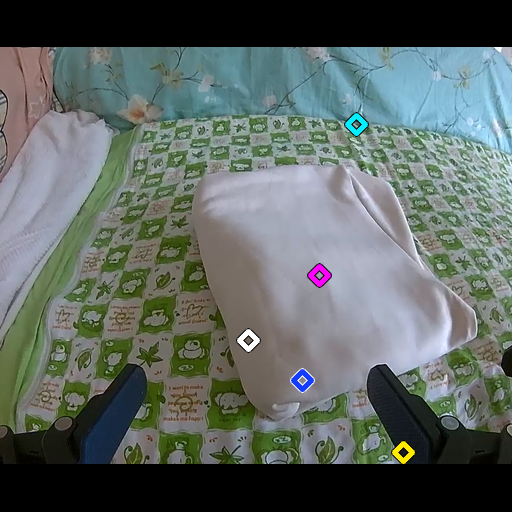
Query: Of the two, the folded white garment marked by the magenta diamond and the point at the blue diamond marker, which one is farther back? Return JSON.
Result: {"value": "folded white garment marked by the magenta diamond"}
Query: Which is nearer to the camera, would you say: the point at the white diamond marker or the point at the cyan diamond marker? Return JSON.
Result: {"value": "point at the white diamond marker"}
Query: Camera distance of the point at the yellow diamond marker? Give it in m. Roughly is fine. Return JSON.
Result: {"value_m": 0.06}
